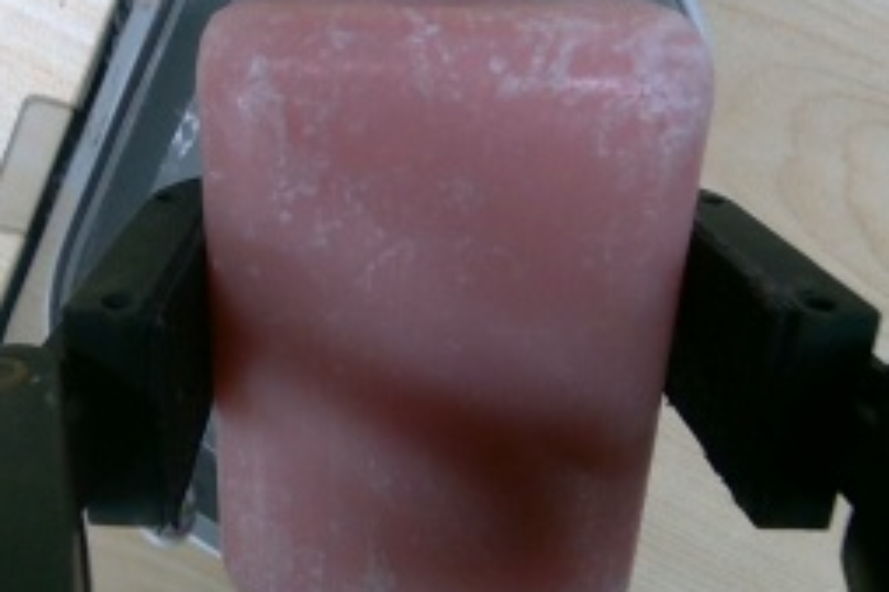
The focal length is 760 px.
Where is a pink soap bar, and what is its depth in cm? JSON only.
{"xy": [453, 138], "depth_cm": 6.8}
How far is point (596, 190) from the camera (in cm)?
6.9
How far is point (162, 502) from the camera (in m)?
0.072
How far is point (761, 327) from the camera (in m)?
0.071
